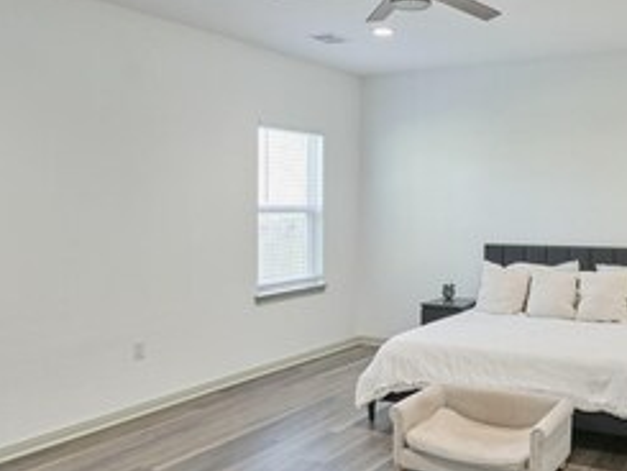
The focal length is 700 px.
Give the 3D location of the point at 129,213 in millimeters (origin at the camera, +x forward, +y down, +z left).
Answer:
(5056, -157, 1178)

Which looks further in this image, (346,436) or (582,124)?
(582,124)

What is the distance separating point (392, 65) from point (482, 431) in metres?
3.78

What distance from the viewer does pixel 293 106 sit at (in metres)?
6.34

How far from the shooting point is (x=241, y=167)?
19.3 feet

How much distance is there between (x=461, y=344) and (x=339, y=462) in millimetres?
991

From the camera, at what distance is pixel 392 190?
7002 mm

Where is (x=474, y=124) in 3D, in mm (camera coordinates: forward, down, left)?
(6421, -1050, -1541)

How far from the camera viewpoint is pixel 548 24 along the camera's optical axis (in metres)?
4.75

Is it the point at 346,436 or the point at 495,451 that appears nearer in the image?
the point at 495,451

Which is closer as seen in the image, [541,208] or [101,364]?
[101,364]

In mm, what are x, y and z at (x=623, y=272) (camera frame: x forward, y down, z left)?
(5023, 287, -2363)

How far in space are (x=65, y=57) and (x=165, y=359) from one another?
2138 mm

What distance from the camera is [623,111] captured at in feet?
18.2

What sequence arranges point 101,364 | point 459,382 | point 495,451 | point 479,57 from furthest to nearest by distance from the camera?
point 479,57 → point 101,364 → point 459,382 → point 495,451

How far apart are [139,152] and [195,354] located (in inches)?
61.0

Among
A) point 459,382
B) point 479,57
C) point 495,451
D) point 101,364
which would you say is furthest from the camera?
point 479,57

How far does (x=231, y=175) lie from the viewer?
5.78 meters

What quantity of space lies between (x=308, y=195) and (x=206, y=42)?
71.8 inches

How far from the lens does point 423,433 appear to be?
3.77m

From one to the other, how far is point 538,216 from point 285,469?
331 centimetres

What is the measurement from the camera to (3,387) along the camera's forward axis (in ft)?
14.6

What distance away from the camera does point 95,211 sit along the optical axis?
4.86 meters
